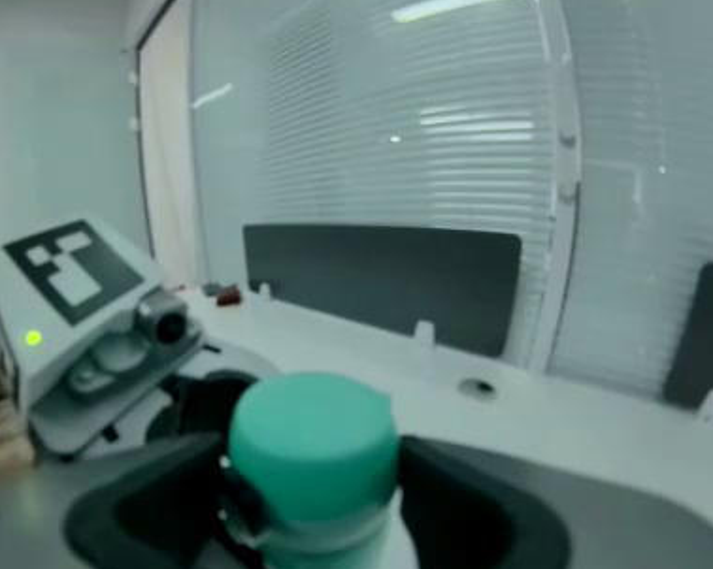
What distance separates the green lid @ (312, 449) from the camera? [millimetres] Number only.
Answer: 70
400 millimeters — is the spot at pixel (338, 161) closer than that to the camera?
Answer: no
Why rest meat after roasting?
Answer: Resting helps the meat keep more of its juices when it is cut.
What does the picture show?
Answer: A gripper holds a green-topped object over a white table in a room with glass panels and blinds.
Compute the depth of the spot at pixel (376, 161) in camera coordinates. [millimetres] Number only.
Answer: 631
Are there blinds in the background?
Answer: Yes, behind the table.
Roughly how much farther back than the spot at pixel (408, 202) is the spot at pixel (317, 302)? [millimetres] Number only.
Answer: 158
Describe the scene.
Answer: A gripper's dark fingers hold an object with a rounded green top above a white table. To the left is a pale device with a black-and-white square marker and a small glowing light. Behind the table are a dark divider panel and glass panes with blinds.
